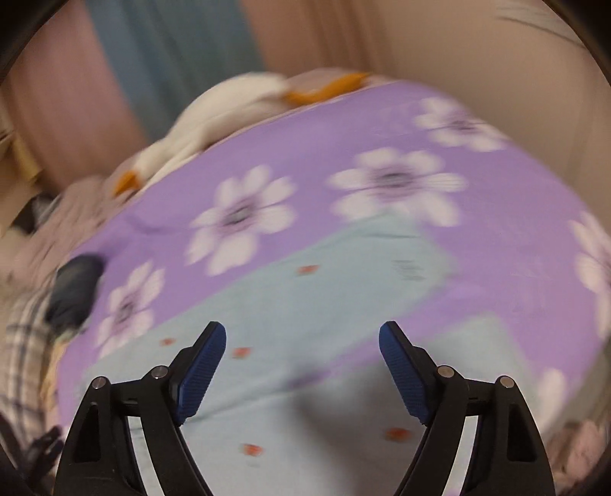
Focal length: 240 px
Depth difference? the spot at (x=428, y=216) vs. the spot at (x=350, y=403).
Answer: About 10.5 centimeters.
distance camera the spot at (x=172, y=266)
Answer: About 40.8 centimeters.
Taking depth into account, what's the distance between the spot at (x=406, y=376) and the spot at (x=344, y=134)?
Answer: About 52.6 centimeters.
